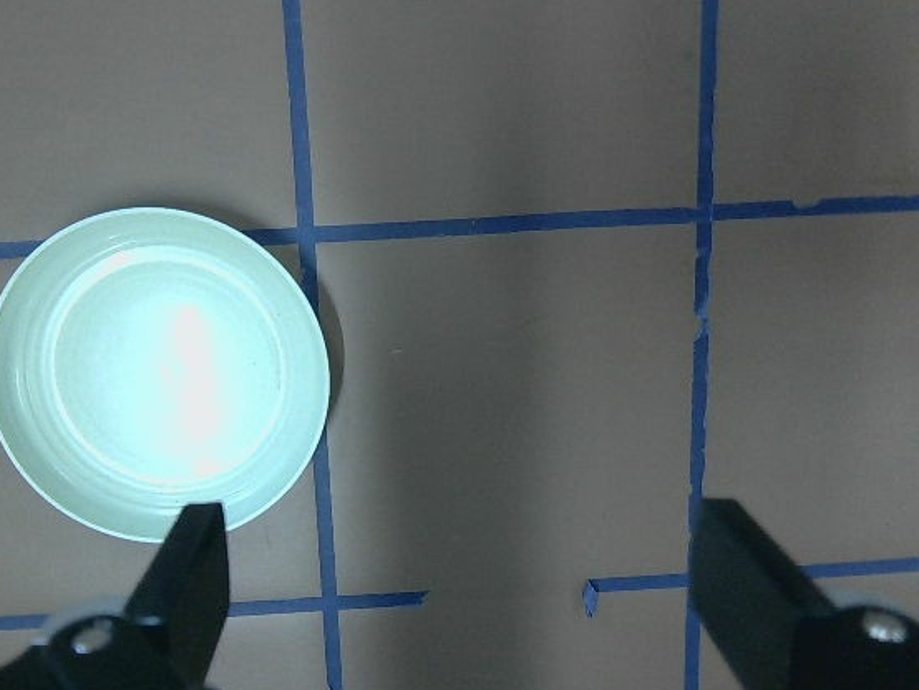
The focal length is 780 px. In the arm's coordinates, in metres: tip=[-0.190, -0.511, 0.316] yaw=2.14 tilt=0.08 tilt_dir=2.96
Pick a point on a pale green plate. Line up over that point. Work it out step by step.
Pale green plate: pixel (158, 369)
Spot straight below the gripper: (404, 323)
Error right in the image: about -0.148 m
Error up in the image: about -0.023 m
Image right, in the arm's axes = (cos(yaw), sin(yaw)) = (cos(2.14), sin(2.14)) = (-0.539, 0.842)
Image up, in the arm's axes = (-sin(yaw), cos(yaw)) = (-0.842, -0.539)
Move = error right * image right + error up * image up = -0.148 * (-0.539, 0.842) + (-0.023) * (-0.842, -0.539) = (0.099, -0.112) m
Goal = tip + move = (-0.190, -0.511) + (0.099, -0.112) = (-0.091, -0.623) m
Distance to move = sqrt(0.099^2 + (-0.112)^2) = 0.149 m
Lined up before moving (within 0.02 m)? 0.149 >= 0.02, so no
